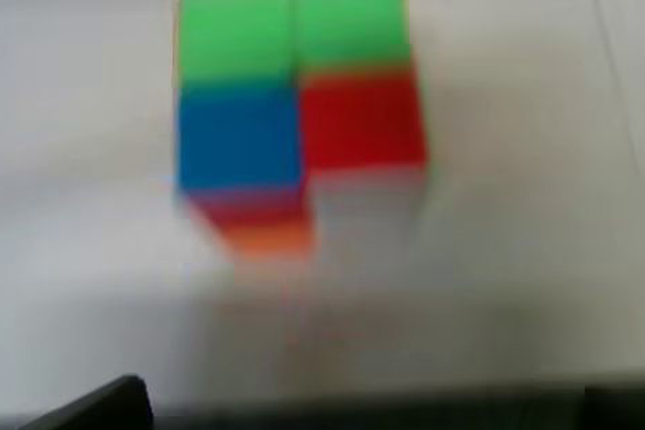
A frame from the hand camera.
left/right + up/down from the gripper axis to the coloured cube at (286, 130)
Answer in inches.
Go 0.7 in to the left and 2.0 in up.
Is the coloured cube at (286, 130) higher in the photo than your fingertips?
Yes.
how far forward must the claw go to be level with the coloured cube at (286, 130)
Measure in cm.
2.3 cm ahead.
